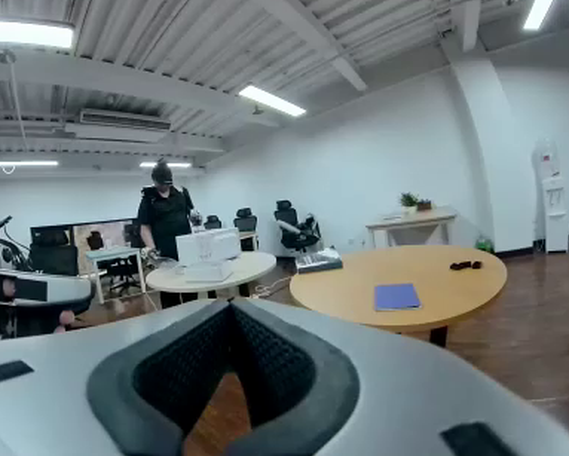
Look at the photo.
Q: Are the camera and the surface at <211, 214> separated by more than 4 m? True or false?
A: true
Q: Which would the camera see as farther away: the surface at <241, 57> or the surface at <329, 306>?
A: the surface at <241, 57>
Q: Camera-to-surface at <271, 155> range?
A: 4.50 m
